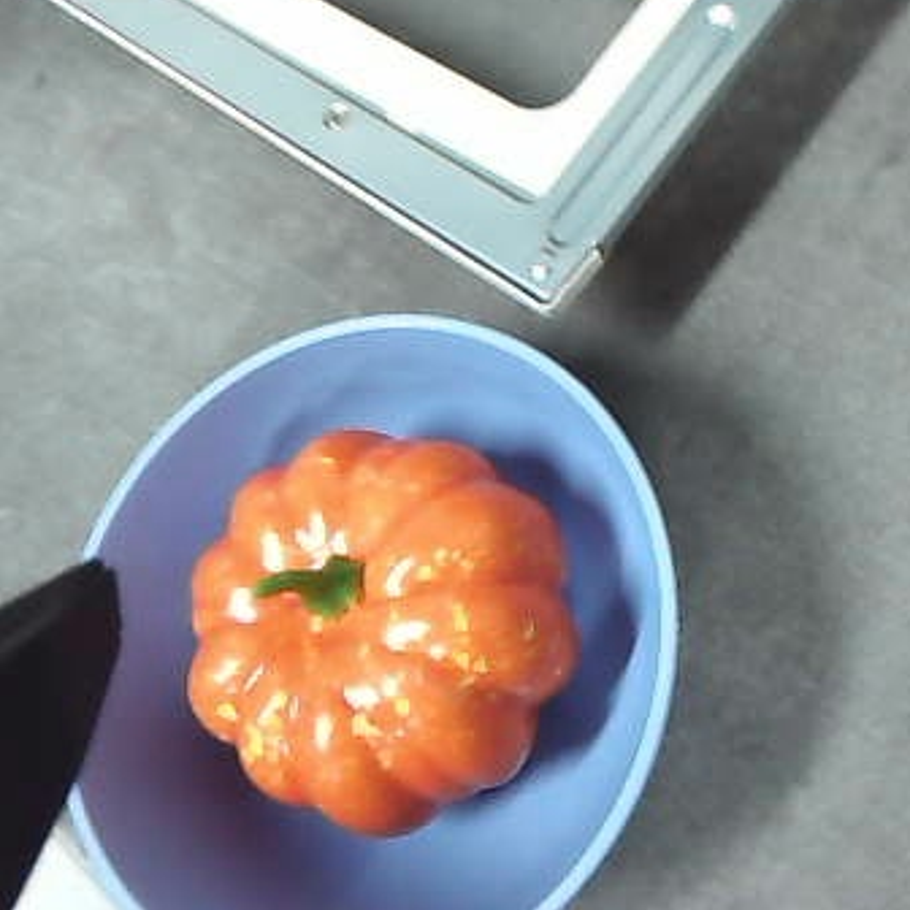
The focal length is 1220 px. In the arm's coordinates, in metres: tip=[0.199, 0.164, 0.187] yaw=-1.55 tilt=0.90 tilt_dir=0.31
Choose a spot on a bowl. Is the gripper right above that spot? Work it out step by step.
Bowl: at (594, 548)
Going straight down, the gripper lands at: (819, 779)
Gap right in the image ≈ -0.045 m
Gap up in the image ≈ 0.050 m
Image right, in the arm's axes = (cos(yaw), sin(yaw)) = (cos(-1.55), sin(-1.55)) = (0.021, -1.000)
Image up, in the arm's axes = (-sin(yaw), cos(yaw)) = (1.000, 0.021)
Move = gap right × image right + gap up × image up = -0.045 × (0.021, -1.000) + 0.050 × (1.000, 0.021) = (0.049, 0.046) m
Target = tip + move = (0.199, 0.164) + (0.049, 0.046) = (0.248, 0.210) m
Length of the move = √(0.049² + 0.046²) = 0.067 m
Lined up (within 0.02 m)? 0.067 ≥ 0.02, so no
